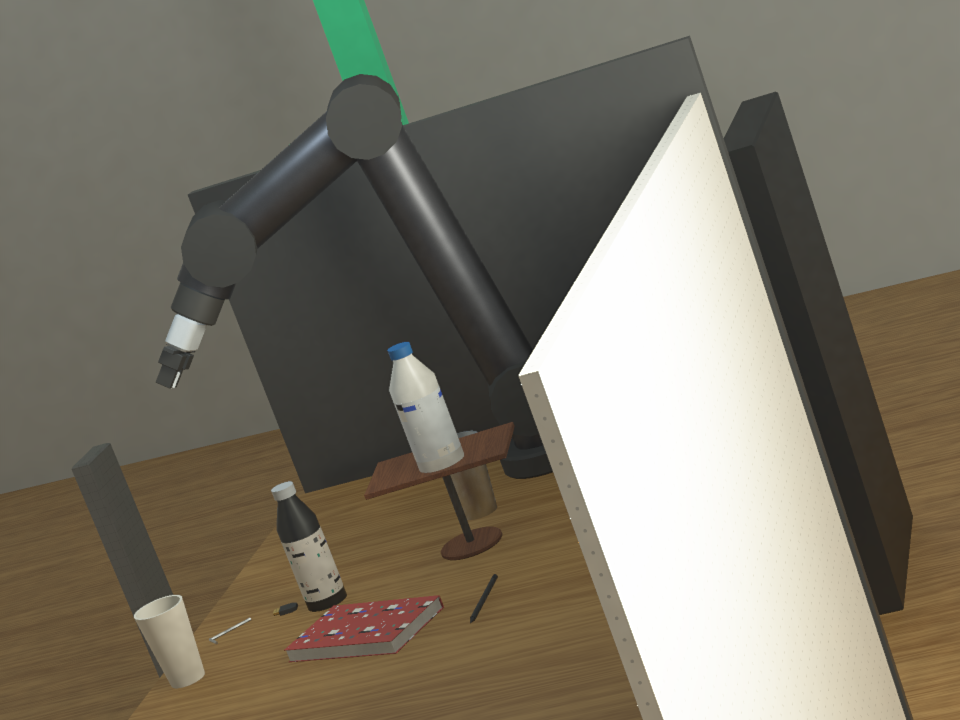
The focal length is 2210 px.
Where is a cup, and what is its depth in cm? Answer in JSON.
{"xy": [171, 639], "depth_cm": 279.6}
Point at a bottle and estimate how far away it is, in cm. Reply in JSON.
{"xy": [307, 551], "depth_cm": 288.8}
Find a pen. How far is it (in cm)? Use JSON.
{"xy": [483, 598], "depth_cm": 273.1}
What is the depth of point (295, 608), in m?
2.944
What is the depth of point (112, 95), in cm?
667.0
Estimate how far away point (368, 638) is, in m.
2.704
